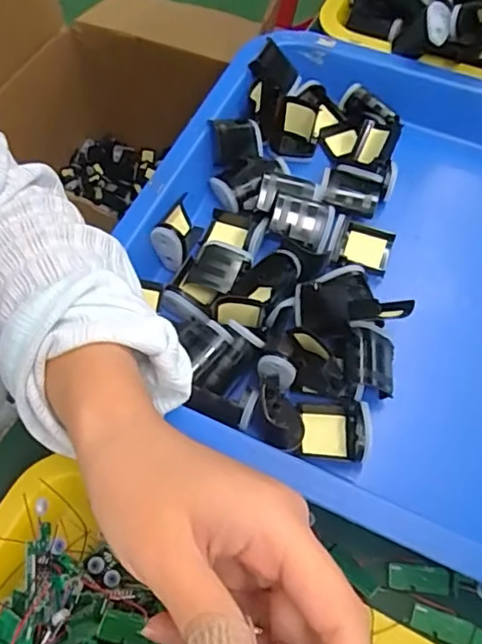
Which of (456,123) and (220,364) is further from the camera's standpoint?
(456,123)

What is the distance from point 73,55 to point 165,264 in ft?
3.105

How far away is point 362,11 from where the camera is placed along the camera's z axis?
47.9 centimetres

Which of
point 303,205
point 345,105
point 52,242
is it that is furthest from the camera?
point 345,105

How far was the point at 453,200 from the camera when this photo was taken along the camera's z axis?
47.2cm

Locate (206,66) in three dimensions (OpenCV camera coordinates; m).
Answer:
(-0.065, -0.463, 1.026)

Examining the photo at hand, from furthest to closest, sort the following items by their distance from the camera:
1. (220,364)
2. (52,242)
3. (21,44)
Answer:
(21,44)
(220,364)
(52,242)

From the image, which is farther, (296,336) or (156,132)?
(156,132)

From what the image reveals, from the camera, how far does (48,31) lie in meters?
0.946

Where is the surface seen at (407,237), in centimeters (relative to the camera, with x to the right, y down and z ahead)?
(14.0, -7.2, 49.1)

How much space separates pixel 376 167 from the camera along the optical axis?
0.393 m

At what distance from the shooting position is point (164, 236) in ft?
1.184

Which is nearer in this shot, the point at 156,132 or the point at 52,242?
the point at 52,242

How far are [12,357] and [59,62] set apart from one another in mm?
1100

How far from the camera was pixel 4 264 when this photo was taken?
0.277 meters

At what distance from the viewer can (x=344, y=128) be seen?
0.440 m

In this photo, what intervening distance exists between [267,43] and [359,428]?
0.305m

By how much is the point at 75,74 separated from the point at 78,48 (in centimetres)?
5.7

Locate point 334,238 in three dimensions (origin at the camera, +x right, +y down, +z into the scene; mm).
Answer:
(63, -57, 389)

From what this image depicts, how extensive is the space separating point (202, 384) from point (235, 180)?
15.7 centimetres

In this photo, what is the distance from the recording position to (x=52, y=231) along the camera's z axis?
28.4 centimetres

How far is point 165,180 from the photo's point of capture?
385 millimetres

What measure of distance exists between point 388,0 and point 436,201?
16.8 centimetres
